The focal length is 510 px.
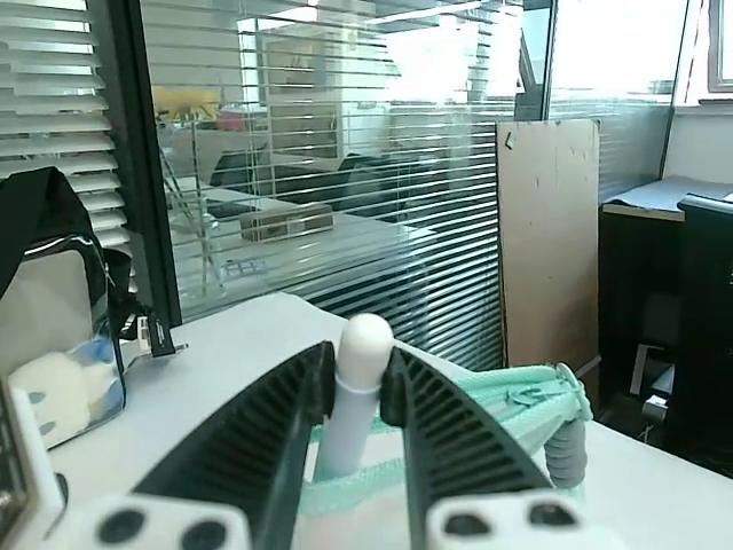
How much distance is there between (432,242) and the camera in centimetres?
115.3

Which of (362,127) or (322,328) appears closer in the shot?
(322,328)

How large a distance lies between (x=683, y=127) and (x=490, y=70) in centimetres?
119.4

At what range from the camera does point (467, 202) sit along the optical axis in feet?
3.988

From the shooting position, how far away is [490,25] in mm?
1158

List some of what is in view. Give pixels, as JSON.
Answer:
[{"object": "white pen", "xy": [365, 343]}, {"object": "pouch", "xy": [515, 395]}]

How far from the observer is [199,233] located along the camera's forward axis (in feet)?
2.528

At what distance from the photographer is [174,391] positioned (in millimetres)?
507

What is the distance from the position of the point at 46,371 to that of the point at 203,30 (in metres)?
0.518

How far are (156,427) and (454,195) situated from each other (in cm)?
86.8

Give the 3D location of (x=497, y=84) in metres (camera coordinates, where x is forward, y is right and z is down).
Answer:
(1.216, 0.283, -0.448)

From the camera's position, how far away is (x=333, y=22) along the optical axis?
0.868m

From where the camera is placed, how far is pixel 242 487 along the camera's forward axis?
8.5 cm

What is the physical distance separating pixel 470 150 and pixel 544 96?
12.04 inches

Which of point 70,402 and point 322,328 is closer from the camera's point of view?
point 70,402

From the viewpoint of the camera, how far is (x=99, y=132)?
0.631 metres

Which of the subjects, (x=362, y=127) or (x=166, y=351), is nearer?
(x=166, y=351)

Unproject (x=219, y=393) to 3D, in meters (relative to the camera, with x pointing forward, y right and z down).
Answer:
(0.504, -0.154, 0.115)
